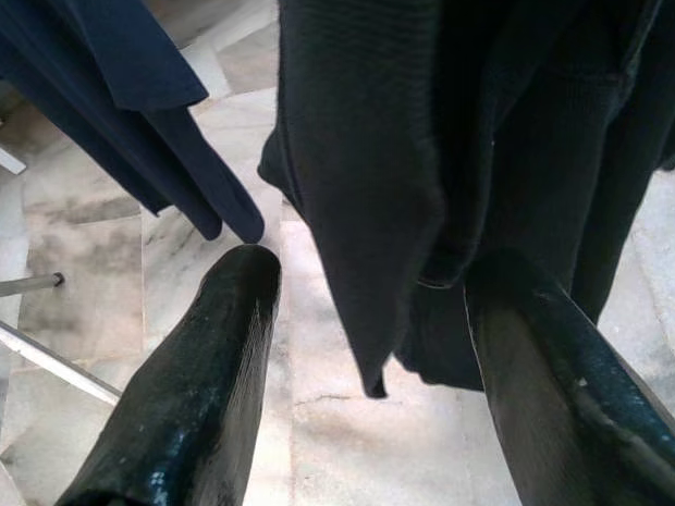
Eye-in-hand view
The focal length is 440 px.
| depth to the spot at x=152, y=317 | 33 inches |
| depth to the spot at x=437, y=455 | 25 inches |
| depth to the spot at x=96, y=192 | 40 inches |
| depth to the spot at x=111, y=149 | 24 inches |
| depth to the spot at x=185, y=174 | 26 inches |
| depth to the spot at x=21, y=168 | 44 inches |
